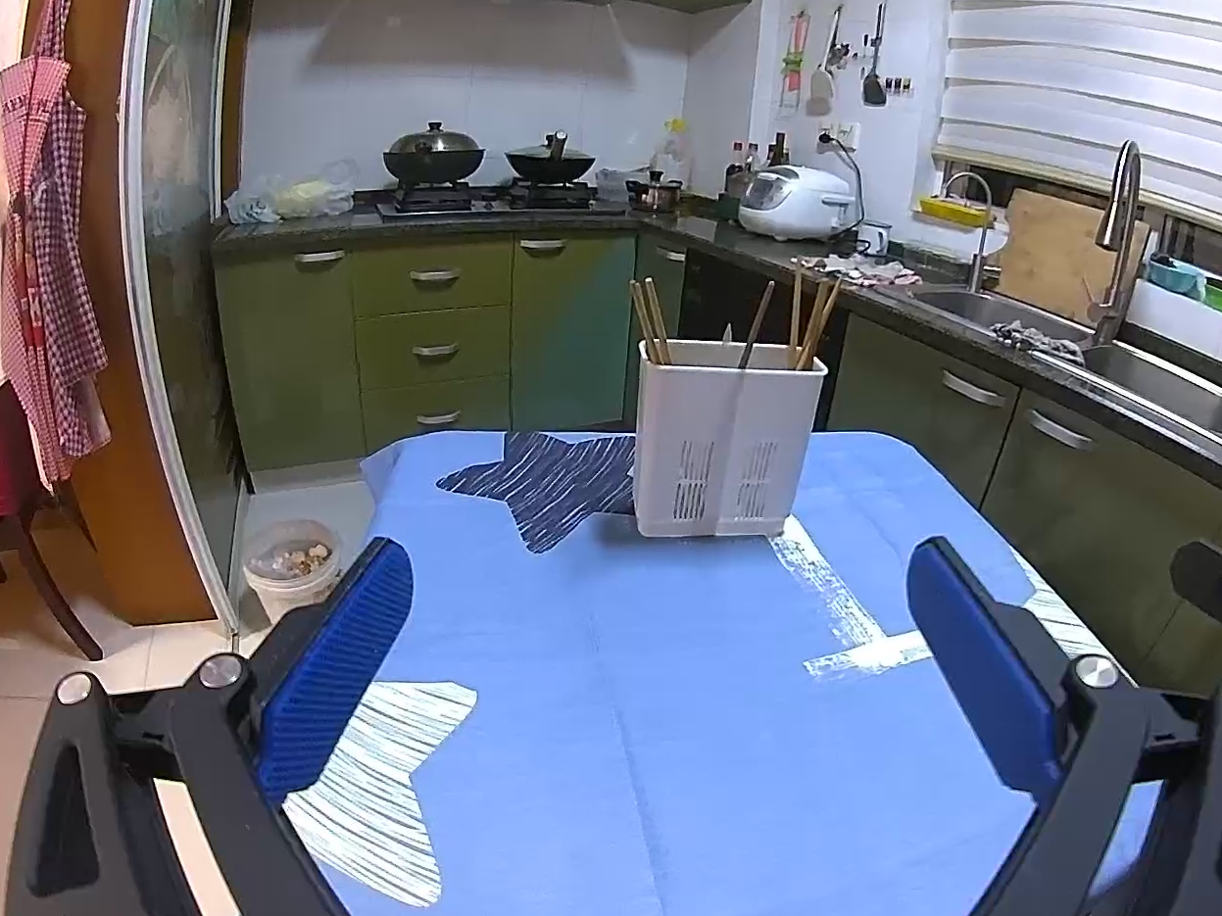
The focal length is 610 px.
1. Within the frame, could more equal-width items be lined up side by side to the right of the bucket at pixel (292, 568) than to its left?
Yes
2. If air were blown at the bucket at pixel (292, 568) from the outside inward toward the photo's middle, which way would the bucket at pixel (292, 568) be pushed, right or left?
Right
